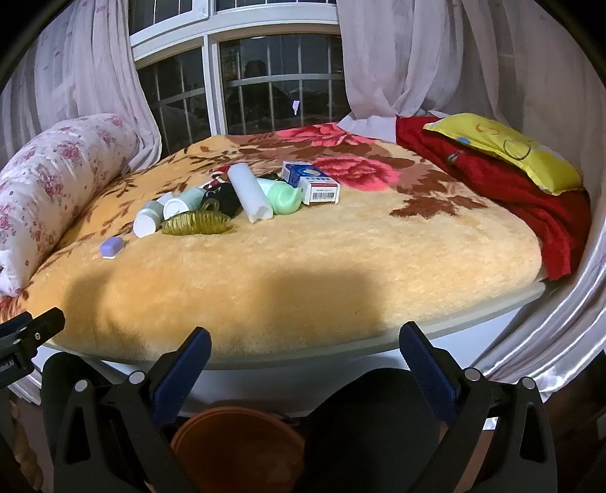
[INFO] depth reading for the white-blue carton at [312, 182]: 31 cm.
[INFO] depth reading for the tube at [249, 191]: 27 cm.
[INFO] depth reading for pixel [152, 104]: 60 cm.
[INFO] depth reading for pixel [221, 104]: 58 cm.
